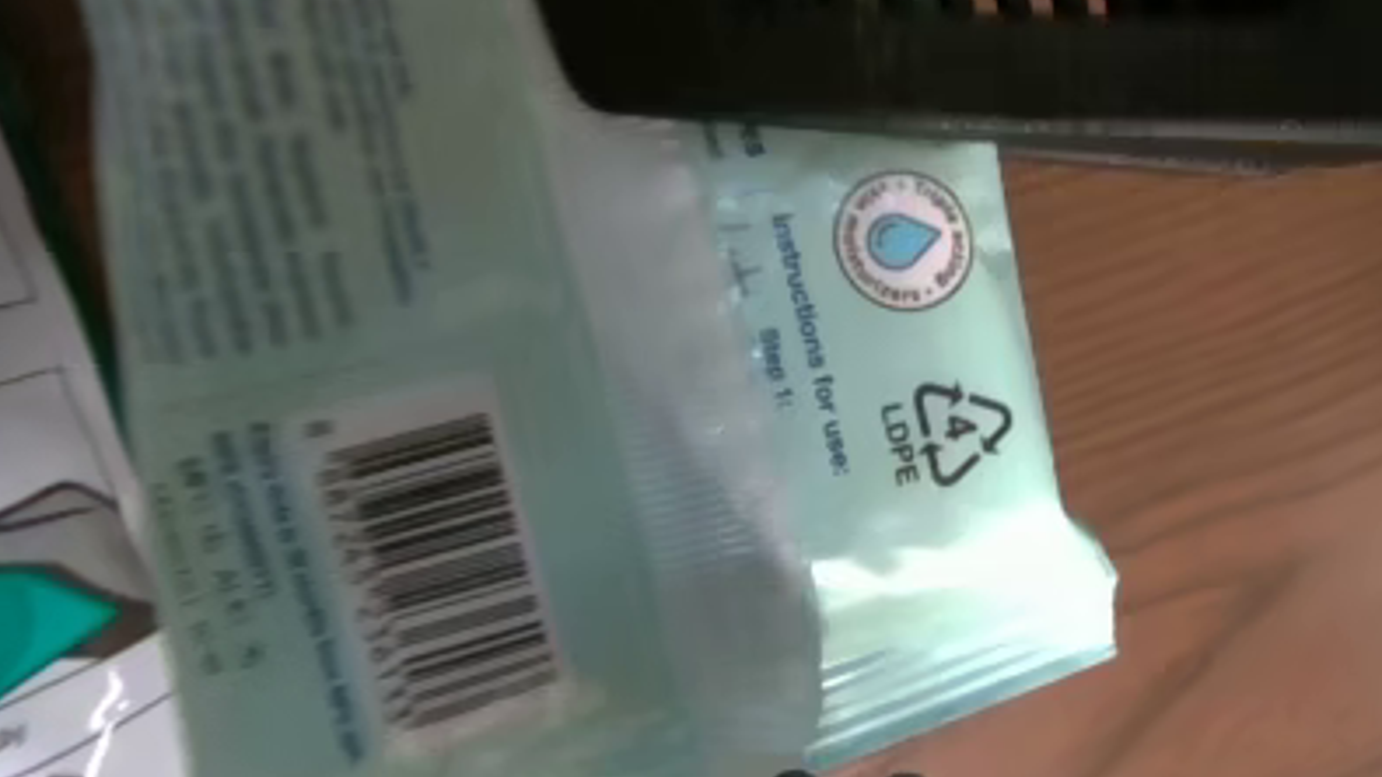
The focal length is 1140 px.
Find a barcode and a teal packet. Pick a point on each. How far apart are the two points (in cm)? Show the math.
Barcode: at (421, 505), depth: about 9.2 cm
Teal packet: at (614, 537), depth: about 9.4 cm
Difference across the image: about 1.6 cm
Depth difference = 9.4 - 9.2 = 0.2 cm
Straight-line distance = sqrt(difference across the image^2 + depth difference^2) = sqrt(1.6^2 + 0.2^2) = 1.6 cm
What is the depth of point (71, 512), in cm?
14.9
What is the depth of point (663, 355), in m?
0.09
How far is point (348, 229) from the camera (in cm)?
9.0
